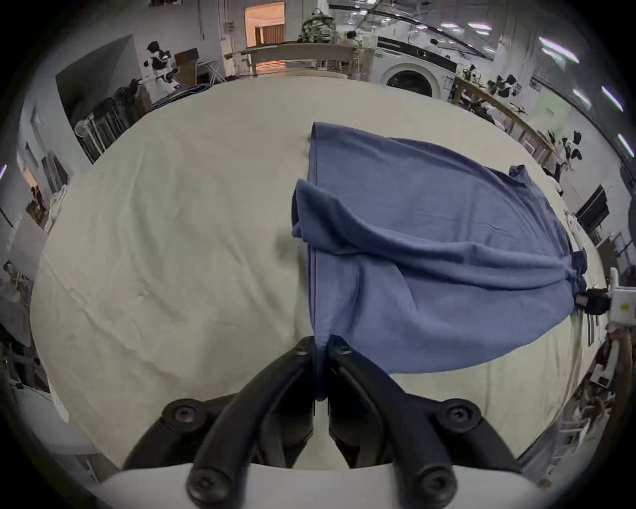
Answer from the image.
Depth reading at the surface at 402,214, in meters? Leave out the unit. -> 0.196
The surface at 265,119 or the surface at 252,170, which one's closer? -> surface at 252,170
The surface at 292,113 — depth, in meters? Leave out the unit. -> 0.294
Compute the depth of the surface at 438,147 in camera coordinates. Answer in meters. Leave out the unit. -> 0.230
Is the surface at 164,254 or the surface at 445,282 the nearer one? -> surface at 164,254
If I drew a straight line from the surface at 438,147 to the surface at 292,113, how long would it be, in meters? Leave out the unit. -> 0.270
